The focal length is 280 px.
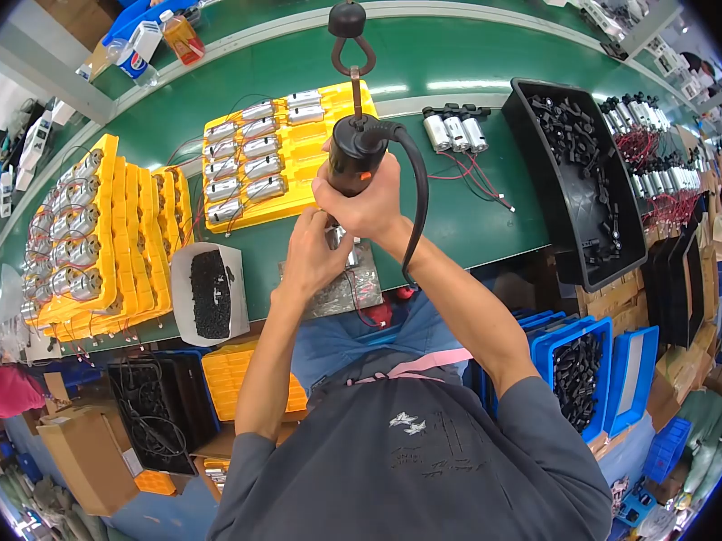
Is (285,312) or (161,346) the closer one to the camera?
(285,312)

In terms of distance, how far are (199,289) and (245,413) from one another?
22.1 centimetres

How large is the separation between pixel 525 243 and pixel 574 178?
22.7 cm

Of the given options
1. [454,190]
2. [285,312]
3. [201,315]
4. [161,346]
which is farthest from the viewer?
[161,346]

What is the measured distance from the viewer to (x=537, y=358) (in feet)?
2.008

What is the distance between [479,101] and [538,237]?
30.0 centimetres

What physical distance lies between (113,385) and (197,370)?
332 millimetres

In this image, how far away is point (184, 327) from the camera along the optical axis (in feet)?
1.172

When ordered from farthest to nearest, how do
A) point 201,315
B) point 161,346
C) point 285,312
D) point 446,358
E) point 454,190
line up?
point 161,346, point 446,358, point 454,190, point 201,315, point 285,312

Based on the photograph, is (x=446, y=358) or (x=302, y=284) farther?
(x=446, y=358)

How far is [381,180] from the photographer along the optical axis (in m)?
0.231

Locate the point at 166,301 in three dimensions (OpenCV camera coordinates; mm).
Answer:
(-286, 46, 335)

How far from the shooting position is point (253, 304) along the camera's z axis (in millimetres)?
434

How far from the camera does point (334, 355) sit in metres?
0.559

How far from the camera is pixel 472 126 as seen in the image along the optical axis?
1.386ft

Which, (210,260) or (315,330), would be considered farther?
(315,330)

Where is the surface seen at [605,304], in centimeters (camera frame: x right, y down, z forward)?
(85.7, 11.7, 67.4)

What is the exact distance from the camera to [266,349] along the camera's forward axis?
0.335 m

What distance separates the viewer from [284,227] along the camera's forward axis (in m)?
0.436

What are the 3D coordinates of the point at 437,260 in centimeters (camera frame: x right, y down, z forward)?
(8.0, -1.1, 28.0)

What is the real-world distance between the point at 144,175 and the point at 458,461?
55.0 cm

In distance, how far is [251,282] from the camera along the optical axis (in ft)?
1.443

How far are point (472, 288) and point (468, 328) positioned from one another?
49mm
